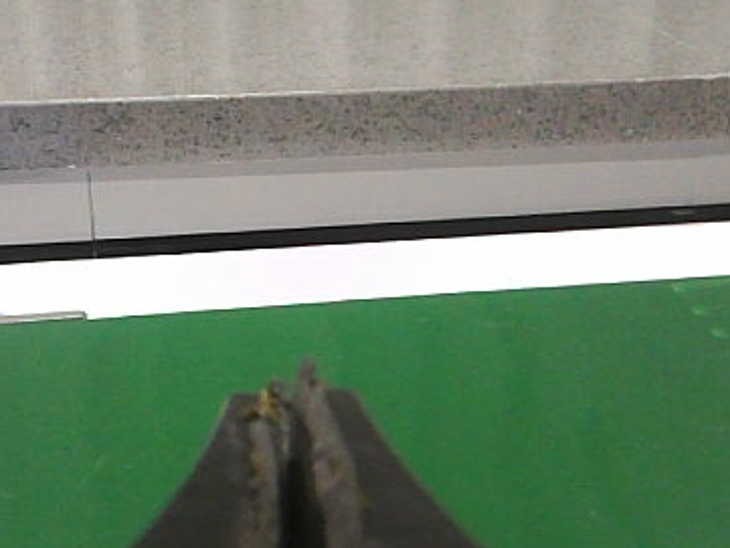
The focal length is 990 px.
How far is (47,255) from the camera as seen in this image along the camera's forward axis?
0.566 metres

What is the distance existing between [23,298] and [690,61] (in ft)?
1.350

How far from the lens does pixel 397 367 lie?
1.150 feet

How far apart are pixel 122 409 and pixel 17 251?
0.274 m

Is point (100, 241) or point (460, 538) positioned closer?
point (460, 538)

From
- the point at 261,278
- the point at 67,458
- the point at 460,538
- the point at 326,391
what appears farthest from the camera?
the point at 261,278

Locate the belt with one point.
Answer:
(142, 435)

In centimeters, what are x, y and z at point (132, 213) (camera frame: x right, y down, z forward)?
(-13.5, -3.5, 56.5)

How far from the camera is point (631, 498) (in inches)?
11.62

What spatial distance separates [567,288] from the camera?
0.403 m

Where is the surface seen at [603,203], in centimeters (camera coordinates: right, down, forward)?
(14.6, -4.4, 62.4)

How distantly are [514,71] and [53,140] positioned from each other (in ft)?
0.874

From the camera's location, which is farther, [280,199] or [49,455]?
[280,199]

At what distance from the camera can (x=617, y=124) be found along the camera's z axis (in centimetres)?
58.9

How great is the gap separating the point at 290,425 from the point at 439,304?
27.3 cm

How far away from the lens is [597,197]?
0.620 m

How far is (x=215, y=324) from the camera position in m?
0.370

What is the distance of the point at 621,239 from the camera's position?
23.68 inches
